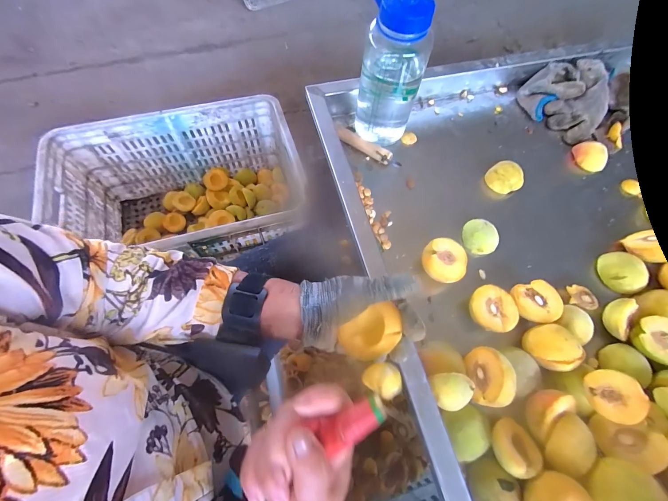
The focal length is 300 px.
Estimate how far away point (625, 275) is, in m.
0.443
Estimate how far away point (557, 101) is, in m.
0.540
